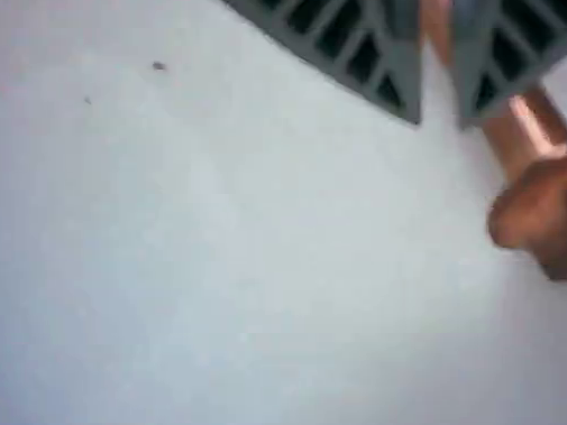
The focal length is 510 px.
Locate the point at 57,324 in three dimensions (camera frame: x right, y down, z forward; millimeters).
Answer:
(-76, 38, 171)

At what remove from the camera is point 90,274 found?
0.17 metres

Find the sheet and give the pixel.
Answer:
[146, 293]

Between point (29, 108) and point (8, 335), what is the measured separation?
0.252 feet

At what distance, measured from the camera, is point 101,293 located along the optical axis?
17.0cm

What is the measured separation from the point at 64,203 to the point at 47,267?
0.02m

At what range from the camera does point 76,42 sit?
149 mm

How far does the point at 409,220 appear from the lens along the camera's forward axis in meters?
0.18

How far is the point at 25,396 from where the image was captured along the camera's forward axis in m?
0.18

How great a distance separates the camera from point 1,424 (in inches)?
7.00

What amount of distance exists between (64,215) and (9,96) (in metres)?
0.04

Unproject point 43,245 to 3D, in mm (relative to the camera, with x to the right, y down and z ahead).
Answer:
(-77, 11, 164)

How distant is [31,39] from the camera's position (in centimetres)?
14.7

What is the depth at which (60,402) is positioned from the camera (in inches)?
7.04

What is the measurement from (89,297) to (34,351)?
0.03 m

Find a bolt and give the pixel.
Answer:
(536, 155)
